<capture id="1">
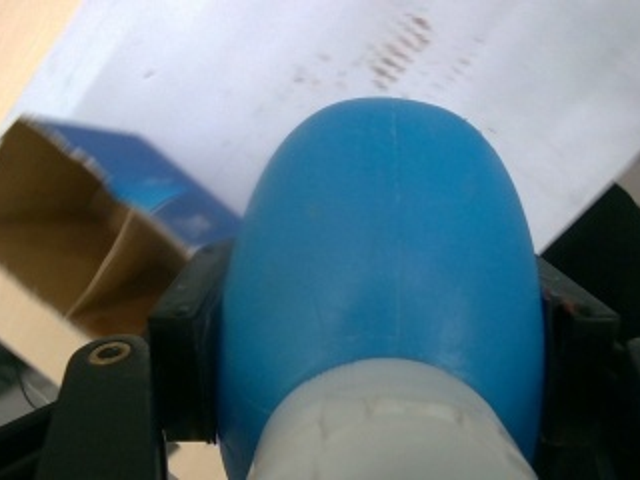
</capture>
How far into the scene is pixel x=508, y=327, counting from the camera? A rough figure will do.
7 centimetres
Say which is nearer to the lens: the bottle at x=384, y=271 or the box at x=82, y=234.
The bottle
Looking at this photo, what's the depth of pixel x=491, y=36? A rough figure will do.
41 centimetres
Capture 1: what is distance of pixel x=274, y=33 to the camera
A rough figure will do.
42 centimetres
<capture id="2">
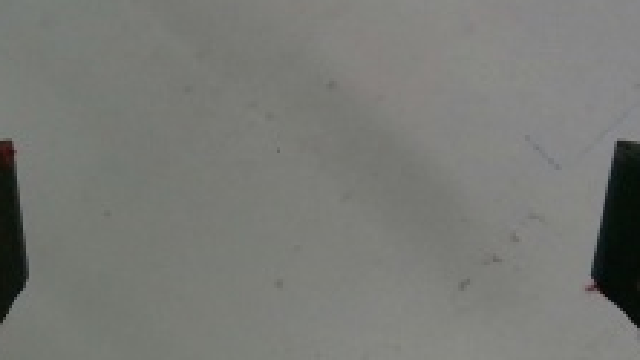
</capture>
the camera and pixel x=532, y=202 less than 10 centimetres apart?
No
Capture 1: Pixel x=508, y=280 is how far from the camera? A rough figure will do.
7 centimetres
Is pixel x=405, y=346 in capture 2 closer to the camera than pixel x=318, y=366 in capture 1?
No
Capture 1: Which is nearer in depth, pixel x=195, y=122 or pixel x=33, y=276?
Pixel x=33, y=276
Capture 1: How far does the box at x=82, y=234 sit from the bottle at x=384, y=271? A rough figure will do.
39 centimetres
